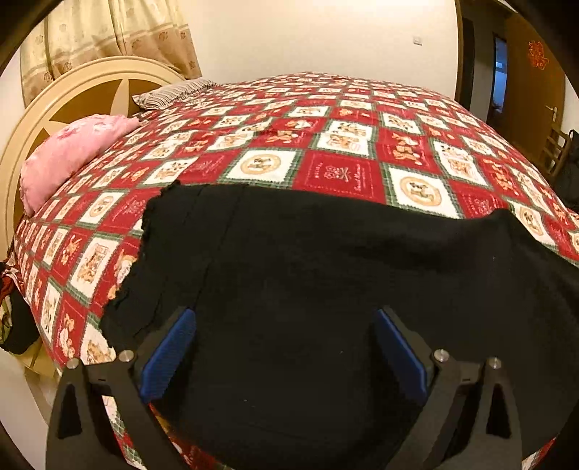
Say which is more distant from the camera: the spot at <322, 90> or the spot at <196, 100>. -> the spot at <196, 100>
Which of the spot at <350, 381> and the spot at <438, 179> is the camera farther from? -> the spot at <438, 179>
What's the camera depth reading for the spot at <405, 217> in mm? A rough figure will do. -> 142 mm
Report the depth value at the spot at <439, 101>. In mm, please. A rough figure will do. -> 548 mm
